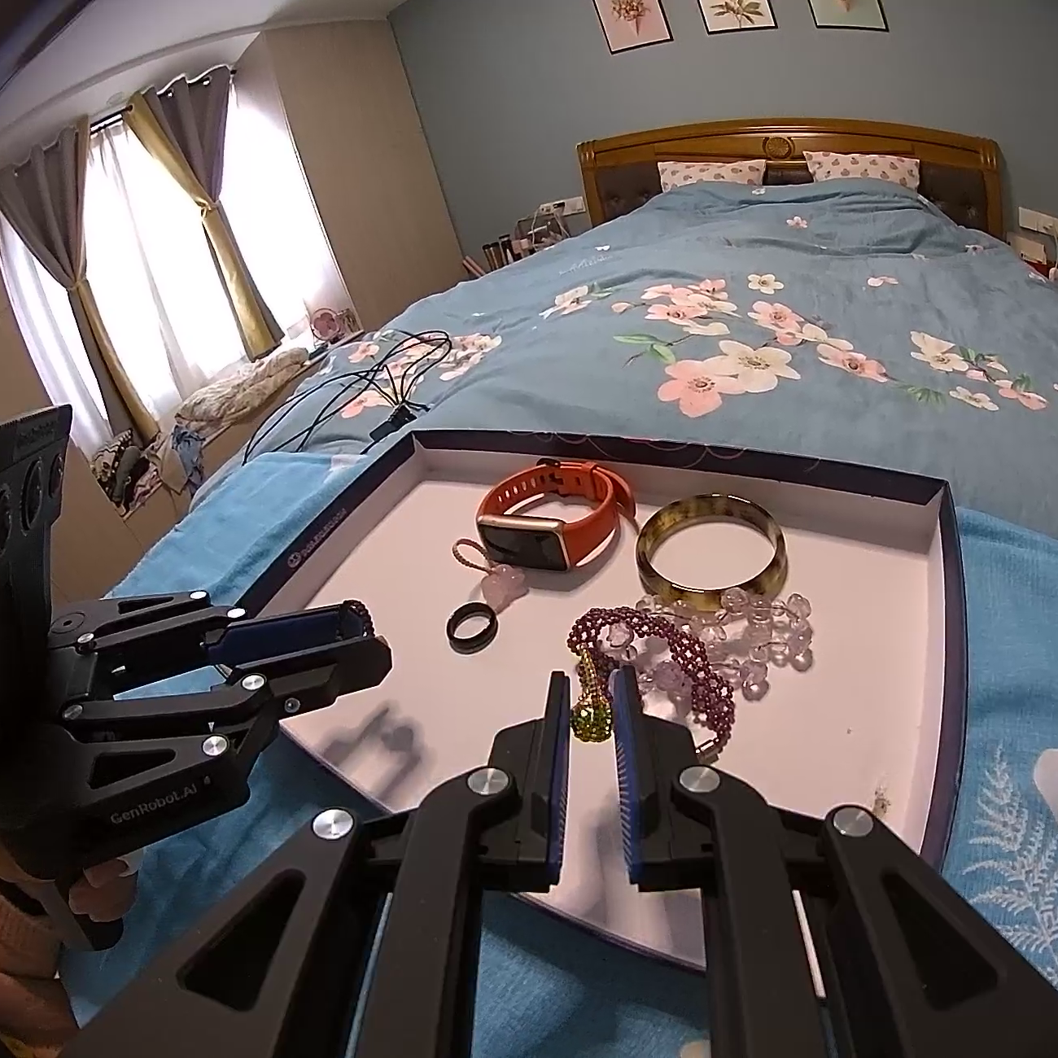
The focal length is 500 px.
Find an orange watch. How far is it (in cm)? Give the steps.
Position in the image: (524, 541)
Endpoints: (486, 550), (624, 480)
Size in the image = √((624 − 486)² + (550 − 480)²) = 155 px
True size ≈ 7.0 cm
Depth = focal length × true size / size in the image = 500 × 7.0 / 155 = 22.6 cm
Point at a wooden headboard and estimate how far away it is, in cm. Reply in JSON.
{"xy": [609, 200], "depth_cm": 180.4}
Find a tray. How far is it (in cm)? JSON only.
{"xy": [872, 725], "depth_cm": 13.7}
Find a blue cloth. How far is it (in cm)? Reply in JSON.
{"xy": [917, 347], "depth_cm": 52.9}
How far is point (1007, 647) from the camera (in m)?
0.135
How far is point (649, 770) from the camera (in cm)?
8.3
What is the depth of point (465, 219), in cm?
228.5
